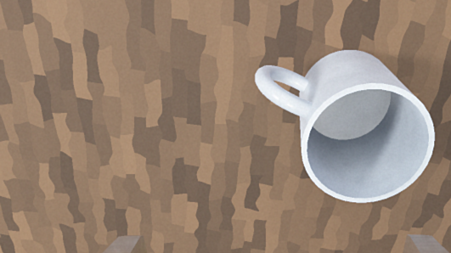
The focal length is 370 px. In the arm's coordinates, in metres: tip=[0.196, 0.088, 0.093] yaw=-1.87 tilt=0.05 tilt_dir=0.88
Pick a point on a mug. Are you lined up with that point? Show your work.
Mug: pixel (356, 126)
Where the gripper would land: (284, 99)
Error right in the image ≈ 0.057 m
Error up in the image ≈ -0.047 m
Image right, in the arm's axes = (cos(yaw), sin(yaw)) = (cos(-1.87), sin(-1.87)) = (-0.295, -0.956)
Image up, in the arm's axes = (-sin(yaw), cos(yaw)) = (0.956, -0.295)
Move = error right * image right + error up * image up = 0.057 * (-0.295, -0.956) + (-0.047) * (0.956, -0.295) = (-0.062, -0.041) m
Target = tip + move = (0.196, 0.088) + (-0.062, -0.041) = (0.134, 0.047) m
Distance to move = sqrt((-0.062)^2 + (-0.041)^2) = 0.074 m
Lined up (within 0.02 m)? 0.074 >= 0.02, so no
